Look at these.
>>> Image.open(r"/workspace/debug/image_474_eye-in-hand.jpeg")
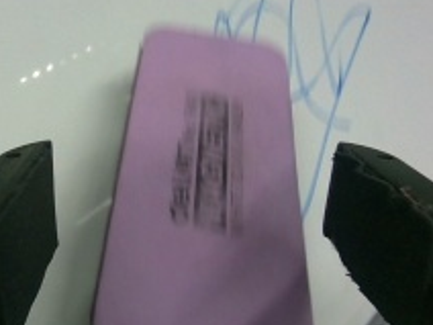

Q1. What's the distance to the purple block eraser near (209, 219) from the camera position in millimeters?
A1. Maybe 119 mm.

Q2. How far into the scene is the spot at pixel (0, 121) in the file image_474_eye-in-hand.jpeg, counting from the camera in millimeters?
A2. I'd say 153 mm.

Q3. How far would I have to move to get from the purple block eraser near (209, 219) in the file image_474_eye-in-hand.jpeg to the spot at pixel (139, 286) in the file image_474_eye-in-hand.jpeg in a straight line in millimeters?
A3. The distance is about 26 mm.

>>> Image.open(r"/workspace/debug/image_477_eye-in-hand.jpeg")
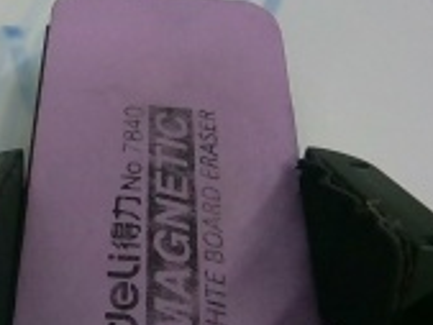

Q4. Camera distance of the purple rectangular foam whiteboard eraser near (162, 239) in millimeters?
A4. I'd say 85 mm.

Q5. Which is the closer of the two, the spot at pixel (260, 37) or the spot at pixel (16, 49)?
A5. The spot at pixel (260, 37) is the nearer one.

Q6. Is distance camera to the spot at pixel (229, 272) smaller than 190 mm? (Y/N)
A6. Y

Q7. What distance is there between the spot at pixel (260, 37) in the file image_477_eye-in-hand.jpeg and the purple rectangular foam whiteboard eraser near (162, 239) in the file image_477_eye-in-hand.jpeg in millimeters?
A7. Around 47 mm, point to point.

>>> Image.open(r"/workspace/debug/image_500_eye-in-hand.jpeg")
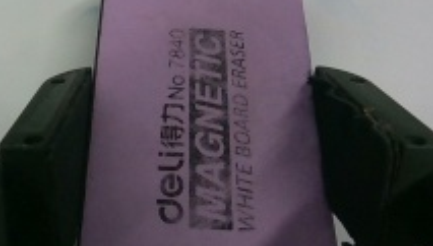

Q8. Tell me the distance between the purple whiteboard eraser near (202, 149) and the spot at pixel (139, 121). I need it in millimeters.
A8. About 13 mm apart.

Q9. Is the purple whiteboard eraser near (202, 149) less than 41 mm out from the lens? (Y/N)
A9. N

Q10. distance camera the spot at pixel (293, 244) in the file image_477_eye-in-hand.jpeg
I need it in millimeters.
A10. About 91 mm.

